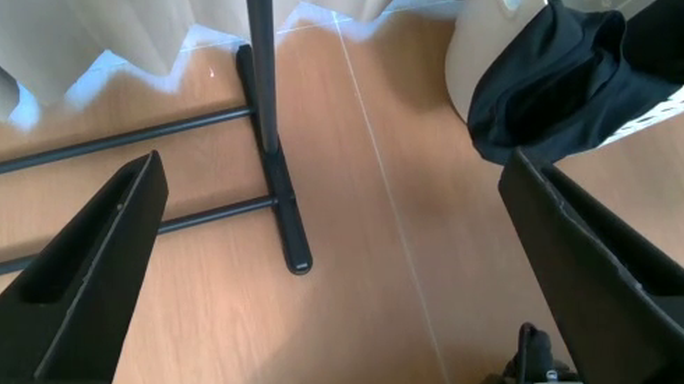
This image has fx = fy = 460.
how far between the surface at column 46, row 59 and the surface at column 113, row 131 6.2 inches
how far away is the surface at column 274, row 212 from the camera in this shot 29.7 inches
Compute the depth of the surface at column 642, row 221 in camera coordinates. 32.9 inches
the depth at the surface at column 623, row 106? 20.5 inches
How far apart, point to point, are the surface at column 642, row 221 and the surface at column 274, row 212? 25.1 inches
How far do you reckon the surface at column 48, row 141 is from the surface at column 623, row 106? 33.1 inches
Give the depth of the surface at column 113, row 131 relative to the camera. 30.2 inches
